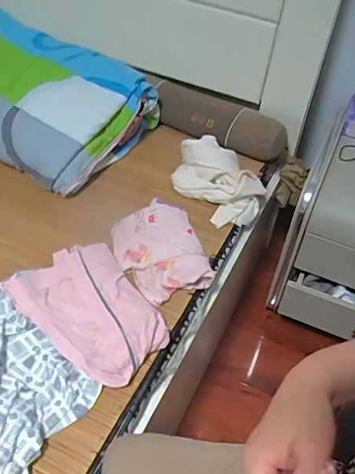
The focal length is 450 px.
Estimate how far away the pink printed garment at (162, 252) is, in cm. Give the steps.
Edges: (154, 198), (198, 289)
True span ≈ 20.5 cm
Span in pixels = √((198 - 154)² + (289 - 198)²) = 101 px
Distance from the camera = focal length × true span / span in pixels = 450 × 20.5 / 101 = 91.3 cm
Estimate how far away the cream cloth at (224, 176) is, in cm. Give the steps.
Edges: (180, 146), (256, 215)
True span ≈ 23.9 cm
Span in pixels = √((256 - 180)² + (215 - 146)²) = 103 px
Distance from the camera = focal length × true span / span in pixels = 450 × 23.9 / 103 = 104.4 cm
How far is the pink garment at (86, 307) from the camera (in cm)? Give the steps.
Edges: (27, 270), (121, 387)
True span ≈ 26.7 cm
Span in pixels = √((121 - 27)² + (387 - 270)²) = 150 px
Distance from the camera = focal length × true span / span in pixels = 450 × 26.7 / 150 = 80.1 cm
